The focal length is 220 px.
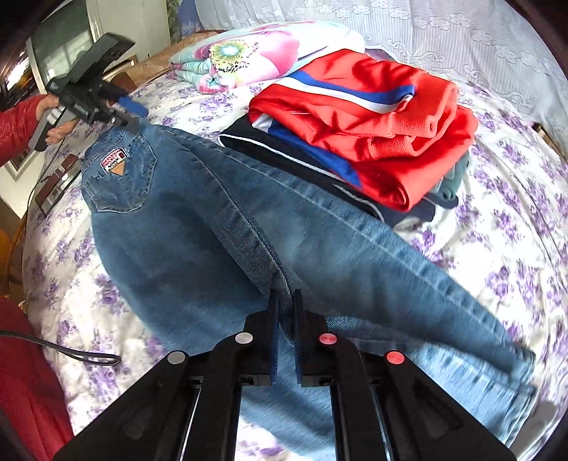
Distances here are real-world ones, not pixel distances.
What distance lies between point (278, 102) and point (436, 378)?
273 mm

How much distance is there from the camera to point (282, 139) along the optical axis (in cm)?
21.5

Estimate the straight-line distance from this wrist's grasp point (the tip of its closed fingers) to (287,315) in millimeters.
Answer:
13

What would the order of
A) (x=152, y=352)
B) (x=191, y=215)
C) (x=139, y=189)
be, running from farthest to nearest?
(x=139, y=189) > (x=191, y=215) > (x=152, y=352)

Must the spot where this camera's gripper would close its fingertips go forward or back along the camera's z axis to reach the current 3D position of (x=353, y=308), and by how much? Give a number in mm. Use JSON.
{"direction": "forward", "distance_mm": 22}

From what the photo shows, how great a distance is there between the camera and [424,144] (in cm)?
14.1

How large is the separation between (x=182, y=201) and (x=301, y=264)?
0.412 ft

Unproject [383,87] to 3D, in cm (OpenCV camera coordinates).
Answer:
(10.5, -16.6, 17.3)

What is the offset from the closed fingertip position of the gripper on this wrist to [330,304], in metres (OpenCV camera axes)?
(0.032, 0.010, 0.025)

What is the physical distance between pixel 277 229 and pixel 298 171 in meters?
0.07

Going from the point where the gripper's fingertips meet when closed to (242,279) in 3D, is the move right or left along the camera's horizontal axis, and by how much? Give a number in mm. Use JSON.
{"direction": "left", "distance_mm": 30}

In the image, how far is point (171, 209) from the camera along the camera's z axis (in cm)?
18.8

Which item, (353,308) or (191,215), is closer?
(353,308)

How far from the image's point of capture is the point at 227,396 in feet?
0.16

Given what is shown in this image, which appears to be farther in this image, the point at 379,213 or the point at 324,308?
the point at 379,213

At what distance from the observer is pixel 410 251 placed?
6.35 inches

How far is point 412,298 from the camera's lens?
147mm

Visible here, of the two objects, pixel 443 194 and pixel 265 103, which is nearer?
pixel 443 194

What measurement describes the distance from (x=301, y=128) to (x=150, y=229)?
17.4cm

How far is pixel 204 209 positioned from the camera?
17.8 cm

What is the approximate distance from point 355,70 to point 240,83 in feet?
0.76

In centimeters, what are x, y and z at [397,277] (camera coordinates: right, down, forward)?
(9.0, 2.8, 15.6)

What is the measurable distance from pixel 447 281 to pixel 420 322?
0.158 feet

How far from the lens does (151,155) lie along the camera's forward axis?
0.22 meters

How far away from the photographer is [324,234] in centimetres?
17.8

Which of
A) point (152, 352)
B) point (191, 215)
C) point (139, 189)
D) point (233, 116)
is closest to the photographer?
point (152, 352)

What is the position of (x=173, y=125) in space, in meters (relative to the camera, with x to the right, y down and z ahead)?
(-0.184, -0.192, 0.291)
